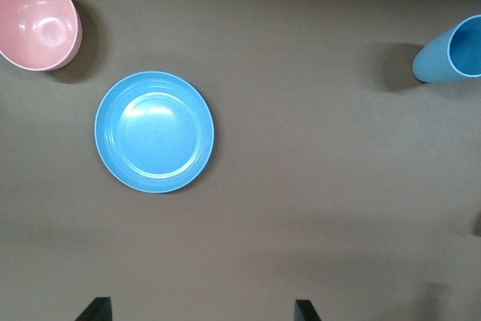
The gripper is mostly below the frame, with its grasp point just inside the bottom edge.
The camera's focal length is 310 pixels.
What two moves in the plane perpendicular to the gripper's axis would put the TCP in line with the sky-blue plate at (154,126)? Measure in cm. 10.9 to the left / 13.1 up
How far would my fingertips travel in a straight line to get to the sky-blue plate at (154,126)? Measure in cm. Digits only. 41.9
